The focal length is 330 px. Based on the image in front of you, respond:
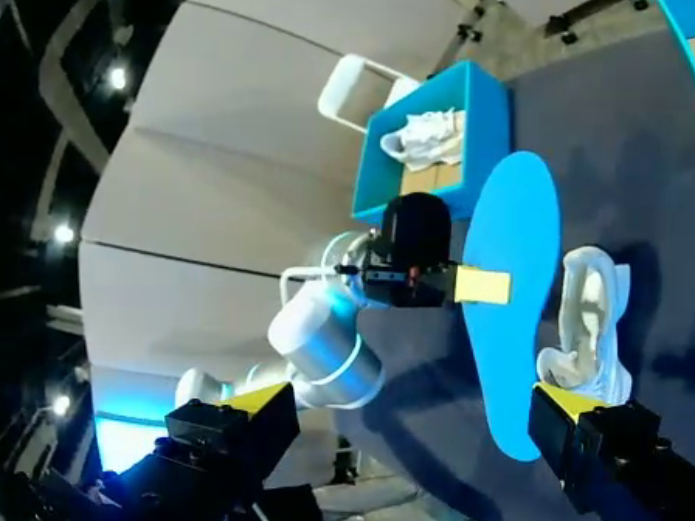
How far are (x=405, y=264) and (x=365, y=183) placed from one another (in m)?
0.586

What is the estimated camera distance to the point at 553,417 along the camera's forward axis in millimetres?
81

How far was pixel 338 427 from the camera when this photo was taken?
99.0cm

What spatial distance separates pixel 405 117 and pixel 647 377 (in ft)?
2.603

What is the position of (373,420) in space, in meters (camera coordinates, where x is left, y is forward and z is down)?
(-0.056, 0.833, 0.446)

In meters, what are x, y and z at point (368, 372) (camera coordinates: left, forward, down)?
(-0.025, 0.434, 0.155)

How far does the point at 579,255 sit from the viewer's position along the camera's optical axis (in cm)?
33.3

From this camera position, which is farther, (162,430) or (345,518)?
(162,430)

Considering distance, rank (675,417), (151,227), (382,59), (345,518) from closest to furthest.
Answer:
(675,417)
(345,518)
(151,227)
(382,59)

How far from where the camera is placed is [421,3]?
171.9 cm

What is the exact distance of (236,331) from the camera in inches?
69.20

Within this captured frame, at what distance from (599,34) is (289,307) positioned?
1885 millimetres

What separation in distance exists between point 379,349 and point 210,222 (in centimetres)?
120.7

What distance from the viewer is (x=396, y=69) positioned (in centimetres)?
197.7

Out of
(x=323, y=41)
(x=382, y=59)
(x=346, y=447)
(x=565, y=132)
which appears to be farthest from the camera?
(x=346, y=447)

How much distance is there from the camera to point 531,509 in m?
0.382

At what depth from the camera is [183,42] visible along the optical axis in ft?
4.723

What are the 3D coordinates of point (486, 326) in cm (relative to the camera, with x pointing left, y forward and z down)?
(-10.5, 23.0, 5.1)

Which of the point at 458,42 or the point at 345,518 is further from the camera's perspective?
the point at 458,42

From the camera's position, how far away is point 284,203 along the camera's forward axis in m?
1.911

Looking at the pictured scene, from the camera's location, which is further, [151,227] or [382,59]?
[382,59]

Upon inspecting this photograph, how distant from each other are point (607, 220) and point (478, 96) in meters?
0.339

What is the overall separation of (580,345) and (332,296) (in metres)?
0.339
